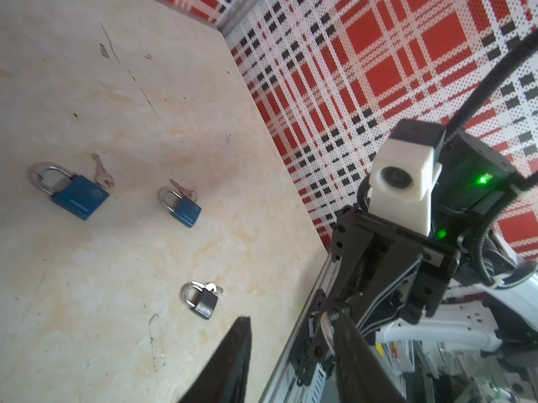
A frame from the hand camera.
Suppose a caption reads 'the dark padlock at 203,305 appears on the right side of the key at 104,179'. Is the caption in error? Answer: no
Would the left-right distance between the key at 104,179 and the dark padlock start shrinking if the key at 104,179 rolled toward the left of the picture? Answer: no
